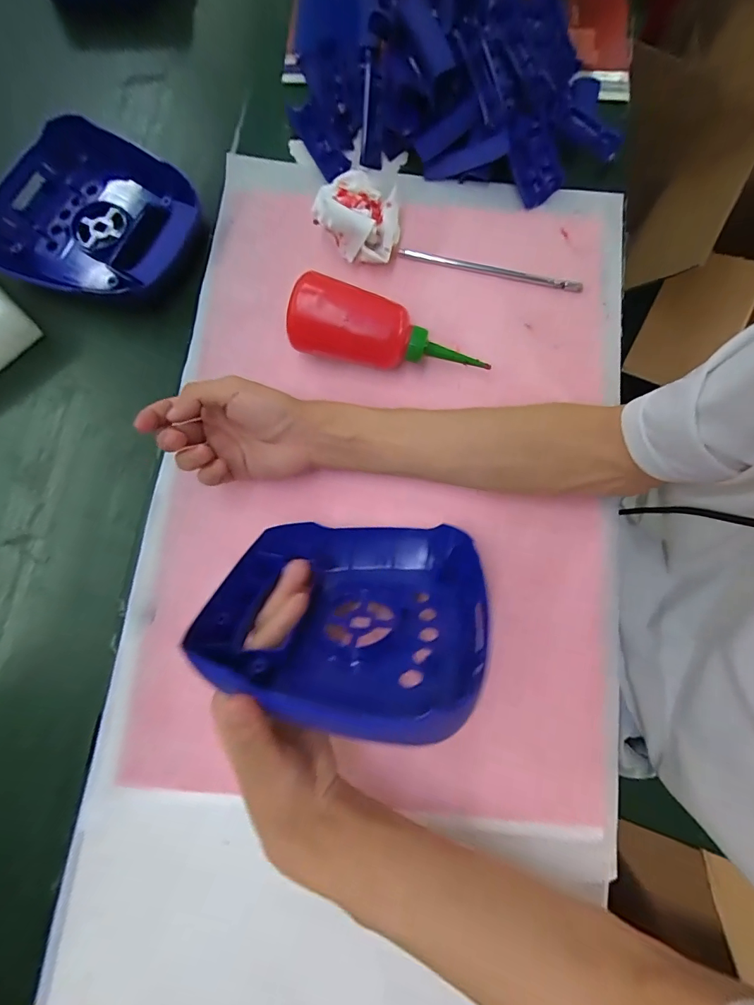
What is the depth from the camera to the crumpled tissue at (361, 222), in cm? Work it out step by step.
Edges: (359, 167), (359, 262)
Actual size across the line of sight: about 8.6 cm
Apparent size = 262 - 167 = 95 px
Focal length: about 430 px
Depth = focal length * actual size / apparent size = 430 * 8.6 / 95 = 38.9 cm
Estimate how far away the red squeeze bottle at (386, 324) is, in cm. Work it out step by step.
Edges: (287, 307), (490, 365)
Actual size across the line of sight: about 18.4 cm
Apparent size = sqrt((490 - 287)^2 + (365 - 307)^2) = 211 px
Depth = focal length * actual size / apparent size = 430 * 18.4 / 211 = 37.5 cm
